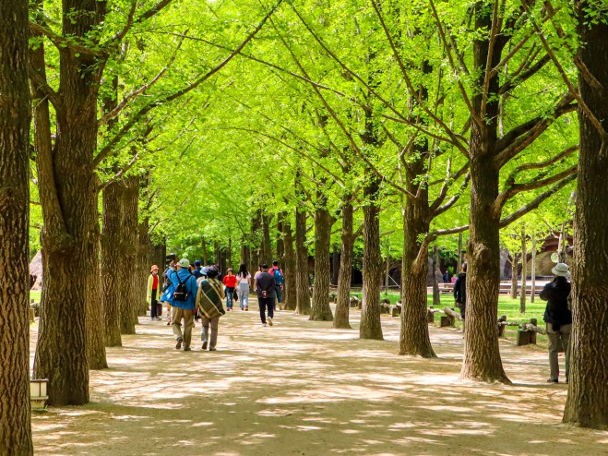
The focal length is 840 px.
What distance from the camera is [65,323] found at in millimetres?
10750

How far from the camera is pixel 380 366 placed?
15.2 meters

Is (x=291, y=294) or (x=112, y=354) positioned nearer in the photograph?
(x=112, y=354)

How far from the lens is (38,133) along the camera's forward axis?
10672 millimetres

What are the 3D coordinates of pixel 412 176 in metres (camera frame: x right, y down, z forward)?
(2.17, -1.02, 16.86)

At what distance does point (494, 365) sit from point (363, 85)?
489 centimetres

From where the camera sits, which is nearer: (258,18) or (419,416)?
(419,416)

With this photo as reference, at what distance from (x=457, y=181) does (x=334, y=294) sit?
25.9 meters

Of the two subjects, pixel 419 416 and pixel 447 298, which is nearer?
pixel 419 416

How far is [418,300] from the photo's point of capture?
54.5 ft

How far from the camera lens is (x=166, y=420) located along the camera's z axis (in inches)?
379

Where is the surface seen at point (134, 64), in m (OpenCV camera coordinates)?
(-2.84, -2.74, 13.85)

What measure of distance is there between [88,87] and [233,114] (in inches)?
376

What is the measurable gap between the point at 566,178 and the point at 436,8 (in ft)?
10.4

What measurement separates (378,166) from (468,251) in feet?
13.6

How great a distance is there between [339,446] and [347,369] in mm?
6562

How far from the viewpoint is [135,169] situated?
18.3m

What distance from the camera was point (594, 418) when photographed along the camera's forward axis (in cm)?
941

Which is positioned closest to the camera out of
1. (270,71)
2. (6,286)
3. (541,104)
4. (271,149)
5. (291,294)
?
(6,286)

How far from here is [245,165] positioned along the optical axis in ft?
88.4

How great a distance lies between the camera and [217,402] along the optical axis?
36.0ft

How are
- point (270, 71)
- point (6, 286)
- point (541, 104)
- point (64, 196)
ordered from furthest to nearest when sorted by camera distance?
point (270, 71) → point (541, 104) → point (64, 196) → point (6, 286)

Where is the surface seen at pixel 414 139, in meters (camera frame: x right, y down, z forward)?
(2.10, -1.68, 16.11)
